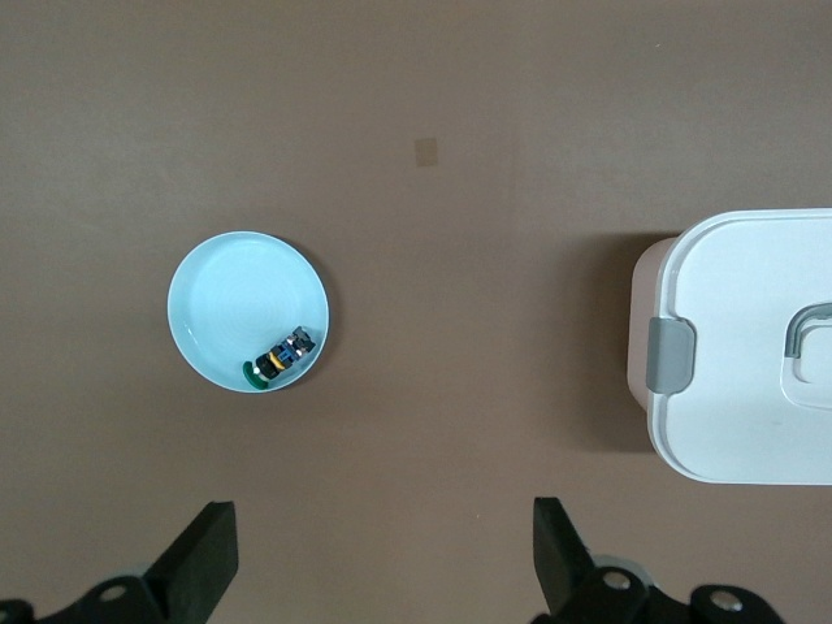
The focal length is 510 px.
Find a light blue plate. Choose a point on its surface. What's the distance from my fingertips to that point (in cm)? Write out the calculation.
Where the fingertips would meet: pixel (388, 507), depth ≈ 16.4 cm
Light blue plate: pixel (243, 289), depth ≈ 58.3 cm
Forward = object depth - fingertip depth = 58.3 - 16.4 = 41.9 cm
Right of the fingertips ≈ -19.4 cm
Down from the fingertips ≈ -9.5 cm
Straight-line distance = √(forward² + right² + down²) = √(41.9² + (-19.4)² + (-9.5)²) = 47.1 cm
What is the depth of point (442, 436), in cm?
60.3
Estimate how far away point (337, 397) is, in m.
0.600
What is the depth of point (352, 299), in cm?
58.1
